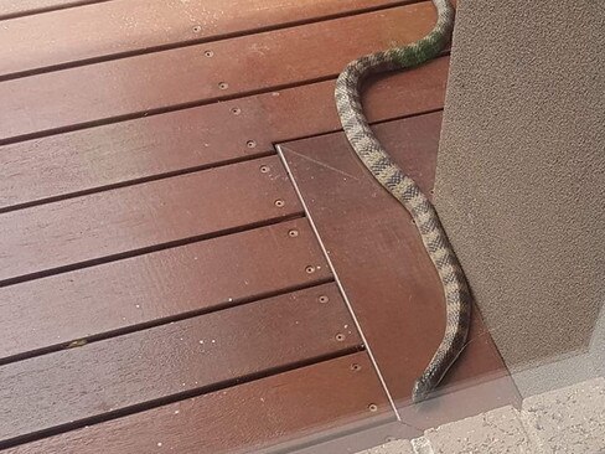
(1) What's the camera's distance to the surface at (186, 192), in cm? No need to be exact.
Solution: 192 centimetres.
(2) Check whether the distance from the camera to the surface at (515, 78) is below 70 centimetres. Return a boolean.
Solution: False
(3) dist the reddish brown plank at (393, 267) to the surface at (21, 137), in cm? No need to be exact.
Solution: 49 centimetres.
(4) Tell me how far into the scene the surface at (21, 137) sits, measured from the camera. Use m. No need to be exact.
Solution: 1.96 metres.
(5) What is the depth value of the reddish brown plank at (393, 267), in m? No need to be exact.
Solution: 1.87 metres.
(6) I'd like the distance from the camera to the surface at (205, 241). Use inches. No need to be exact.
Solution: 74 inches.
